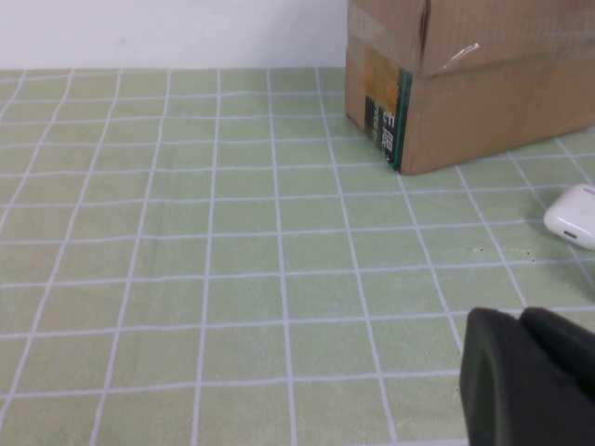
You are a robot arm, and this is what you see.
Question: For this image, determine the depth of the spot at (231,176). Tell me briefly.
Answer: Maybe 0.451 meters.

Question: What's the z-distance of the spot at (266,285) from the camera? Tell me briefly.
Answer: About 0.359 meters.

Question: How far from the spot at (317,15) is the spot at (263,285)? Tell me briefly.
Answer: Roughly 0.317 meters in a straight line.

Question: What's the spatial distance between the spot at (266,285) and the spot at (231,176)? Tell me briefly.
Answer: Straight line: 0.126 meters.

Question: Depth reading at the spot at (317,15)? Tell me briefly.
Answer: 0.553 meters from the camera.

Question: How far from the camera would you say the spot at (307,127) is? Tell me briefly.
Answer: 0.505 meters from the camera.

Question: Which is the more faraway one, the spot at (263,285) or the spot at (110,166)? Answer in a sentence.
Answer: I'd go with the spot at (110,166).

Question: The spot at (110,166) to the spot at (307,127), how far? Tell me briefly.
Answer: roughly 0.172 meters

